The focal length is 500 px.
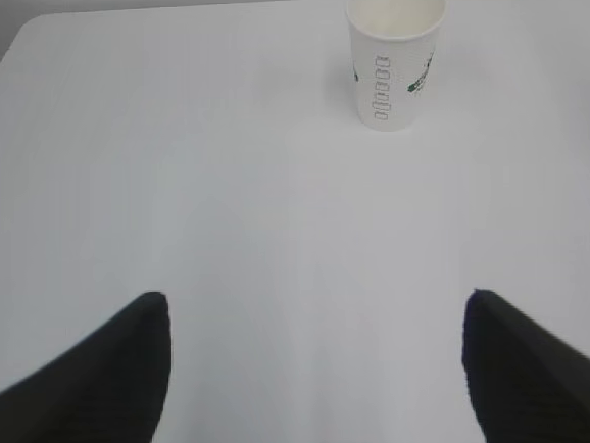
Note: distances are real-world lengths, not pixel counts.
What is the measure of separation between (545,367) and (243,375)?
299mm

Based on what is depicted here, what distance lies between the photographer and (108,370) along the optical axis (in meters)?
0.085

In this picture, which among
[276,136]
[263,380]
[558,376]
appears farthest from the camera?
[276,136]

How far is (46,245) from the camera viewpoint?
1.428 feet

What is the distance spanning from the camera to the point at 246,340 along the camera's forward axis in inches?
14.62

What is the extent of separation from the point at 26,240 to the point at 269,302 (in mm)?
222

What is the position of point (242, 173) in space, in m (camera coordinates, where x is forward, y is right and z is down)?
(0.464, -0.049, -0.045)

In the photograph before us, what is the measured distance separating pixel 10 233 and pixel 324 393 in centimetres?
30.3

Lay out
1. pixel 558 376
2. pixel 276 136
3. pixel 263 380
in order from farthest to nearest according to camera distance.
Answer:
pixel 276 136
pixel 263 380
pixel 558 376

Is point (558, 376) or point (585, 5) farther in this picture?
point (585, 5)

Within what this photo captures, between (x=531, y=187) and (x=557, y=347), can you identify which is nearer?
(x=557, y=347)

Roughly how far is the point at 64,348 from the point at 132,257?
0.270ft

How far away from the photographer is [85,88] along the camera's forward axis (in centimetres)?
55.2

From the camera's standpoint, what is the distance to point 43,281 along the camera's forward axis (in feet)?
1.362

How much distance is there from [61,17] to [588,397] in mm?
714

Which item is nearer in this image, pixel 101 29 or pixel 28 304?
pixel 28 304

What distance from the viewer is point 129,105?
0.530 meters

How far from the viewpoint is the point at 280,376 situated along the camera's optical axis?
0.355 meters

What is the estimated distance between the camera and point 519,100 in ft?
1.607

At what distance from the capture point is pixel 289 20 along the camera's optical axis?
59.6cm

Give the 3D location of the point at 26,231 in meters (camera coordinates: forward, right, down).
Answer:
(0.445, -0.233, 0.008)

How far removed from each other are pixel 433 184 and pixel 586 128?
16.0 centimetres

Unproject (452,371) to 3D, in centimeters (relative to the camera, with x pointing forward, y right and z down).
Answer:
(34.6, 10.7, 10.1)
